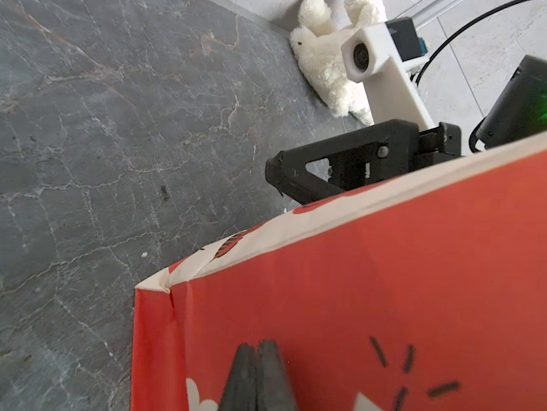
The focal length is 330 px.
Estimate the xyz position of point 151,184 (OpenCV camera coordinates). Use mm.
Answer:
(-72, -13, 189)

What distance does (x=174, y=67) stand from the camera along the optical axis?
0.235 meters

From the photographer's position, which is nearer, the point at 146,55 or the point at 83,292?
the point at 83,292

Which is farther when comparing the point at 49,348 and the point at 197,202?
the point at 197,202

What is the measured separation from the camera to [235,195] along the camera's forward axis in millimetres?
247

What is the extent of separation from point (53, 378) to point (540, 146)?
164 mm

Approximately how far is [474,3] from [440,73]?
12.5 cm

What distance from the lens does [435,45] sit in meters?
0.659

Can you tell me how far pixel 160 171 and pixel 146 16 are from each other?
118 millimetres

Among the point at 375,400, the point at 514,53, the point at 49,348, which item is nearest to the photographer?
the point at 375,400

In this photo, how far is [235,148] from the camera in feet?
0.869

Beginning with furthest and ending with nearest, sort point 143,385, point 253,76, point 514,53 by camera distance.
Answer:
point 514,53
point 253,76
point 143,385

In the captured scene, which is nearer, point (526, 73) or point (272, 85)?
point (526, 73)

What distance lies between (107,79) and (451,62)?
684 millimetres

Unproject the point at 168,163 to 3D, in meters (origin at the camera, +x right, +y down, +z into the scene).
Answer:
(-0.067, -0.026, 0.203)

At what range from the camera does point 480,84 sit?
0.641m

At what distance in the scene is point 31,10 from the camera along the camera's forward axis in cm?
15.9

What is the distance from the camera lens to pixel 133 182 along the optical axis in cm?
17.9

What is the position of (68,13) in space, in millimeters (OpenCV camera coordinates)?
(-120, -104, 176)

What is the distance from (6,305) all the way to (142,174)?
0.087 metres

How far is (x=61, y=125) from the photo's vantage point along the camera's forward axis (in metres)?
0.155

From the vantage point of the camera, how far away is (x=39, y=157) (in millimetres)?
143

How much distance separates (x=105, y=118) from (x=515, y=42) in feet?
2.380
